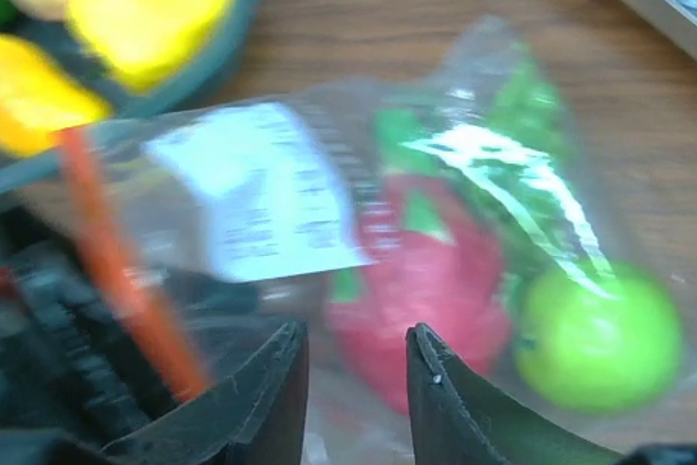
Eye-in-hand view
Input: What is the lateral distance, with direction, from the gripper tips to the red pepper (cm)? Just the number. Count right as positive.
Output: 3.7
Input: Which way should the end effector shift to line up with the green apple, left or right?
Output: right
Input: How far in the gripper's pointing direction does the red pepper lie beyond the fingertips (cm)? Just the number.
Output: 8.3
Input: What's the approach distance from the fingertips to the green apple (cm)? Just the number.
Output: 6.4
